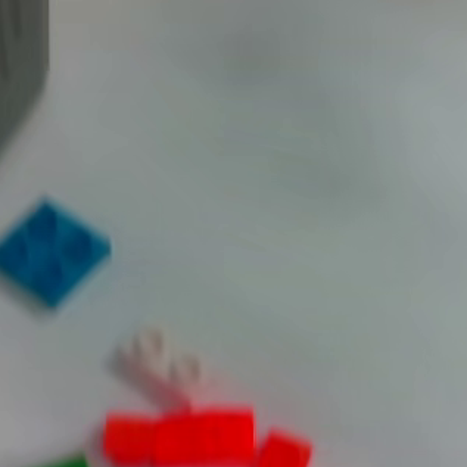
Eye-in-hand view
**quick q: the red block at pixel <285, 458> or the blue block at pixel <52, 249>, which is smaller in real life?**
The red block

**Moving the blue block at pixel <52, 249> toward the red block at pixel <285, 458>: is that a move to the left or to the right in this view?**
Right

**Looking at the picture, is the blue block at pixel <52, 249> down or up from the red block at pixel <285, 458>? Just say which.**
Up

